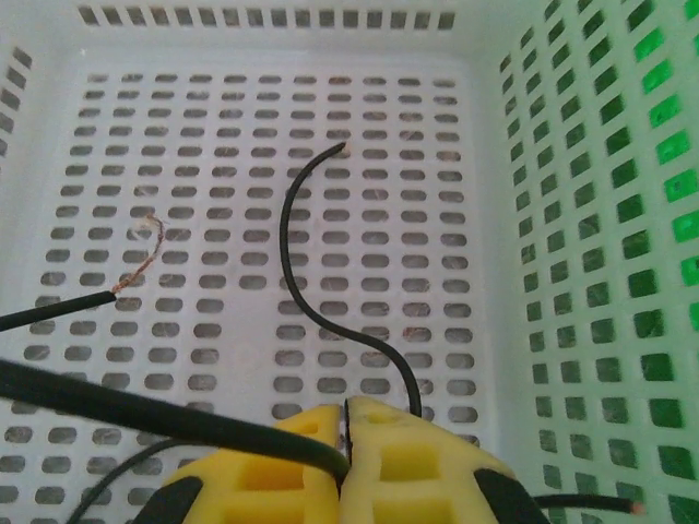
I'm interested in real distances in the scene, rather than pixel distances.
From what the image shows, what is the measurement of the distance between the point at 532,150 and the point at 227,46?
0.458 ft

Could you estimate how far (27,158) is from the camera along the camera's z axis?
0.574ft

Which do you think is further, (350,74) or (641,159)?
(350,74)

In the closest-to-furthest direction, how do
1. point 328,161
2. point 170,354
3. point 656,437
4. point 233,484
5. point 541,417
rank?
point 233,484, point 656,437, point 541,417, point 170,354, point 328,161

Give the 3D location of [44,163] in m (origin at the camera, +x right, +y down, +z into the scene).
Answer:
(-0.126, -0.042, 0.179)

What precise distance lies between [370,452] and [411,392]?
3.49 inches

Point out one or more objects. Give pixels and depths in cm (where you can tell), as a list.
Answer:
- black cable (165,409)
- white basket (273,66): 19.5 cm

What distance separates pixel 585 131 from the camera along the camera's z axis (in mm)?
129

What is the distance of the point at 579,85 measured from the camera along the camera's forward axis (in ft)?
0.434

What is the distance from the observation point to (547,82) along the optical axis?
0.147 m

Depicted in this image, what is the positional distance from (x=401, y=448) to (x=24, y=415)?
0.149 meters

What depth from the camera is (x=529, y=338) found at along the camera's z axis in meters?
0.146

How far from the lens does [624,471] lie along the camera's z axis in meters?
0.107

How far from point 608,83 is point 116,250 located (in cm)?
17.9

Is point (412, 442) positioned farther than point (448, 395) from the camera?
No

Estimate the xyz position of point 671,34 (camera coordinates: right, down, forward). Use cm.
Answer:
(8.0, -5.6, 10.5)

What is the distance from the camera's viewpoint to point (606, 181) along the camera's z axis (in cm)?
12.0

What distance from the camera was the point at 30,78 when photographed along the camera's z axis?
0.178 m
